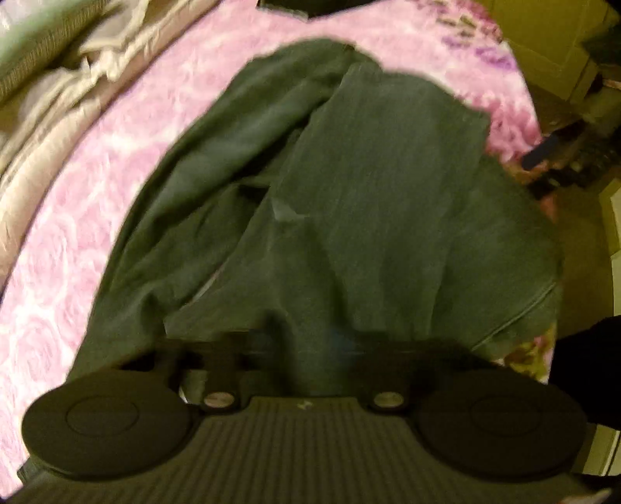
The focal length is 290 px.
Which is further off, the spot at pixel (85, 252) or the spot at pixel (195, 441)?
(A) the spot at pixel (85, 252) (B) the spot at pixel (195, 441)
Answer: (A)
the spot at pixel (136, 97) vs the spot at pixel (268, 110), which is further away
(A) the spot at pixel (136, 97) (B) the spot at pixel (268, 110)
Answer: (A)
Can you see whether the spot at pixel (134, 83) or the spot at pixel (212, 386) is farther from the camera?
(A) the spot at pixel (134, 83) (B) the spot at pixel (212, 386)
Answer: (A)
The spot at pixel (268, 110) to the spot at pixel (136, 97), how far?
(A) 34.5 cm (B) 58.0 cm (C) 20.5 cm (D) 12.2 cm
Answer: (A)
